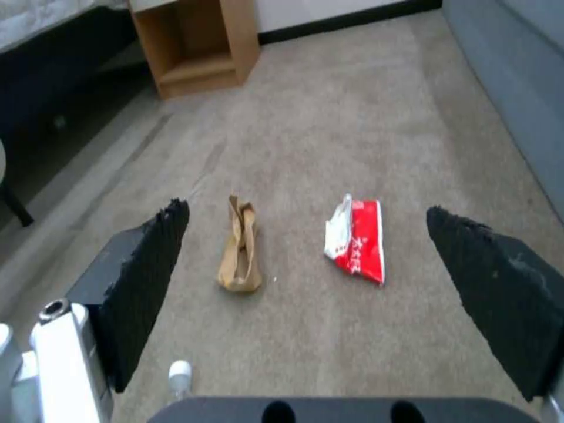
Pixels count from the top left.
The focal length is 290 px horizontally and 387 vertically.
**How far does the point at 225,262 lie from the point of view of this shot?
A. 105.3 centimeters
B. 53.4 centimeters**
B.

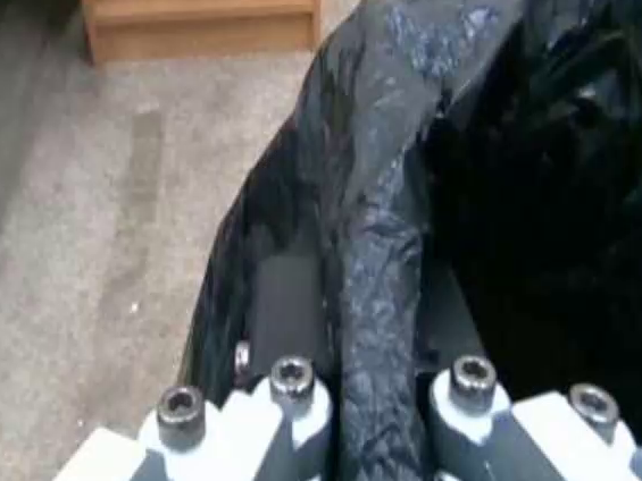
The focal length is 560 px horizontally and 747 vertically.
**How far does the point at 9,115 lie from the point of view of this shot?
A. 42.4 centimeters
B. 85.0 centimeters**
B.

